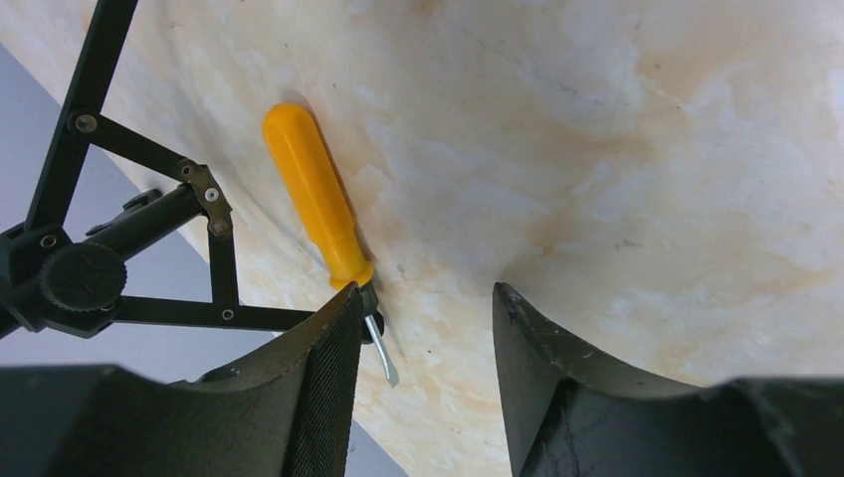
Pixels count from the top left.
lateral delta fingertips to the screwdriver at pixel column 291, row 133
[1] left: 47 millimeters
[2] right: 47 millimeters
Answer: 1
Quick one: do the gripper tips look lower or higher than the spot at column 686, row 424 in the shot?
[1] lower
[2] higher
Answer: 2
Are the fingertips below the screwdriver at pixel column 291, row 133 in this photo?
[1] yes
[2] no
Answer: 1
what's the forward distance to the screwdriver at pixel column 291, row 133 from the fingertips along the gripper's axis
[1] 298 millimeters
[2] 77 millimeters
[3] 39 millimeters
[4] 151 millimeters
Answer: 3
